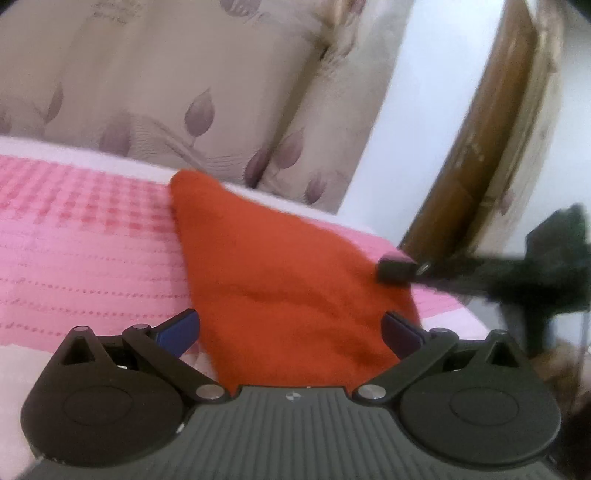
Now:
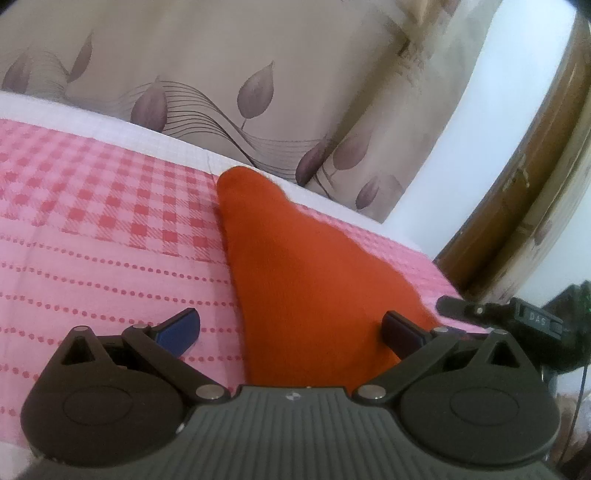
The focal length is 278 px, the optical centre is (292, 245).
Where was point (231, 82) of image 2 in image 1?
[177, 108]
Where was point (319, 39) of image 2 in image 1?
[246, 59]
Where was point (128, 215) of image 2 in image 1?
[103, 214]
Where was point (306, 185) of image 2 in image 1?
[254, 188]
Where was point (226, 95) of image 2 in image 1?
[175, 120]
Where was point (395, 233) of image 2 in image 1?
[352, 222]
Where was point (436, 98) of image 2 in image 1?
[363, 91]
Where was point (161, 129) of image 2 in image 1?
[126, 155]
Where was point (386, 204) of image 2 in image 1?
[335, 196]
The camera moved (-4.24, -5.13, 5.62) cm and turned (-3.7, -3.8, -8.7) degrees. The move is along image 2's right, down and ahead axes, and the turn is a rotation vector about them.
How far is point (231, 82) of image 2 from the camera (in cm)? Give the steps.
In image 1: (177, 108)
Lens distortion: too large to triangulate
Depth ≈ 33.7 cm
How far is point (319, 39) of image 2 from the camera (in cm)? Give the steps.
In image 1: (246, 59)
Lens distortion: too large to triangulate
Depth ≈ 32.7 cm
